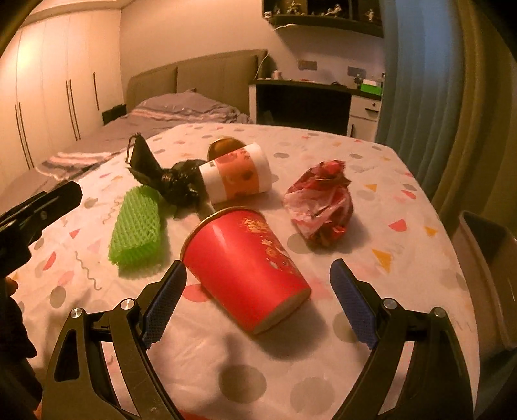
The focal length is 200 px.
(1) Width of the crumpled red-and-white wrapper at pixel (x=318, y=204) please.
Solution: 68 mm
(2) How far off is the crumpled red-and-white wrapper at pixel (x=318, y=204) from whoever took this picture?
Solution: 195 mm
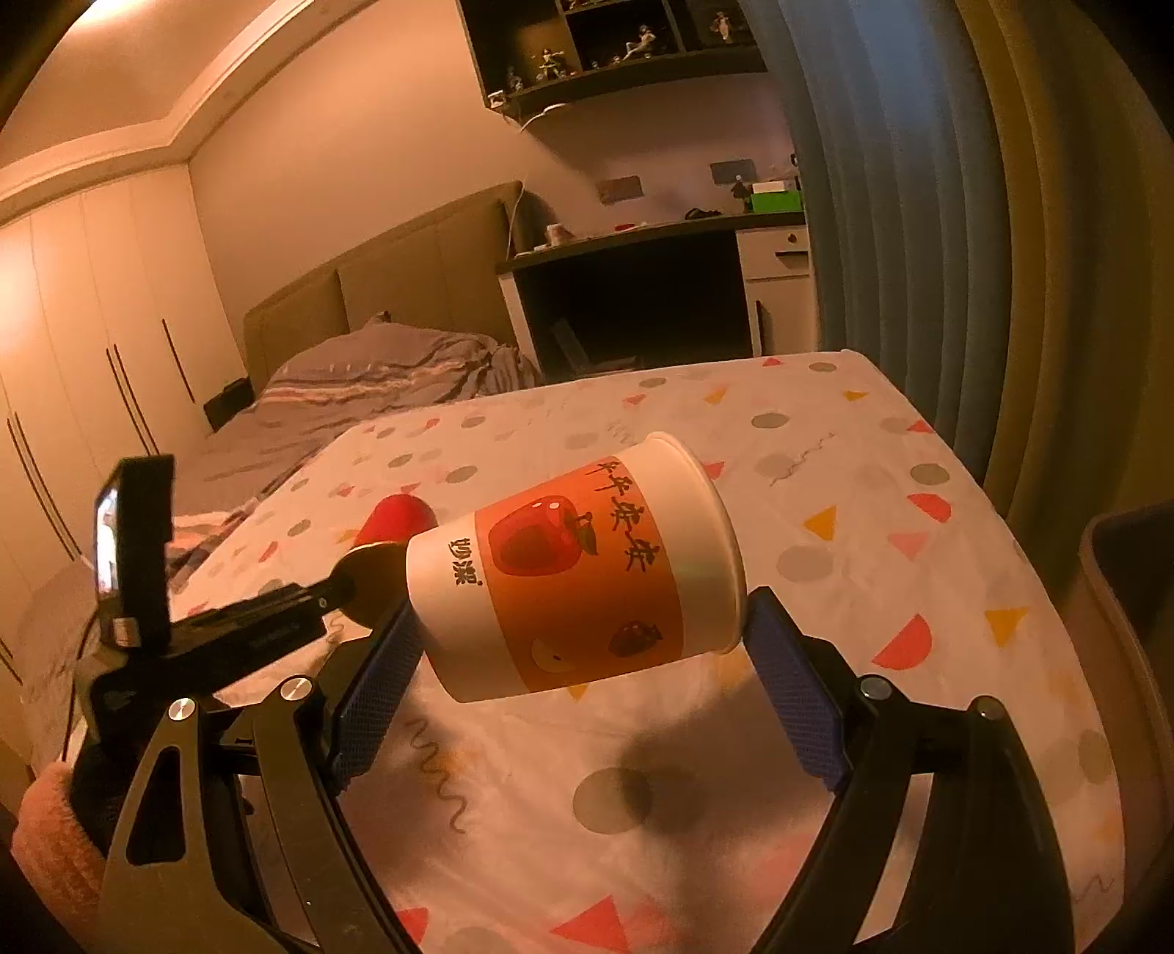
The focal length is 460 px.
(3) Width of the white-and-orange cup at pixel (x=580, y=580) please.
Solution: 51 mm
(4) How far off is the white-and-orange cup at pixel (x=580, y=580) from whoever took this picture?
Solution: 97 mm
